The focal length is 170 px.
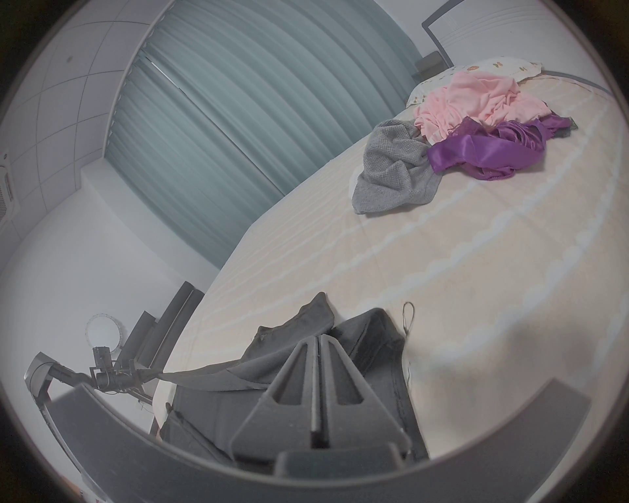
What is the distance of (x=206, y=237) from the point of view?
206.3 centimetres

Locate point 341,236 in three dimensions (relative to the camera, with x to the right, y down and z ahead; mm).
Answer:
(50, -26, 304)

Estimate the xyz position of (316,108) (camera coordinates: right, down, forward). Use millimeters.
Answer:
(17, -1121, 1088)

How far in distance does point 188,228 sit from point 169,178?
0.721 meters

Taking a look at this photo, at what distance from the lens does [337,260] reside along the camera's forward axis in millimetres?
266

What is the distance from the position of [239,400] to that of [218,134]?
1.855 metres

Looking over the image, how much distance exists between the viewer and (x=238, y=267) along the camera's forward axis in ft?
2.305

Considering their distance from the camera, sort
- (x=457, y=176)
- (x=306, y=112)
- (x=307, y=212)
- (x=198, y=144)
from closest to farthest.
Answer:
(x=457, y=176), (x=307, y=212), (x=306, y=112), (x=198, y=144)

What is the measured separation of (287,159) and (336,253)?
4.542 ft

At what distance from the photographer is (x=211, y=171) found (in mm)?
1485

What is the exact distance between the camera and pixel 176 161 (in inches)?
55.34

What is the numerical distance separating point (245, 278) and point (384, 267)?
1.497ft

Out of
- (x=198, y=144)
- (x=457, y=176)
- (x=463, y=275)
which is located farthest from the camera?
(x=198, y=144)

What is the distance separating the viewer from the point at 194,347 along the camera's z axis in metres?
0.439

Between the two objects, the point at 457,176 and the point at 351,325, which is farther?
the point at 457,176

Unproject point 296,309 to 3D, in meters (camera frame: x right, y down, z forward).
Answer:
(-0.026, 0.089, 0.250)

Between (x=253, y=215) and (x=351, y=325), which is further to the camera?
(x=253, y=215)

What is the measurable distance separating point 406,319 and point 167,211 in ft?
8.961

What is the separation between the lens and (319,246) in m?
0.338

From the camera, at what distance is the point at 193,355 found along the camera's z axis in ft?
1.334

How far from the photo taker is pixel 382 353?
0.122 m

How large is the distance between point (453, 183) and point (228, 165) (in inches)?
70.47

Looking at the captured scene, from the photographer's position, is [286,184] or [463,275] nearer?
[463,275]
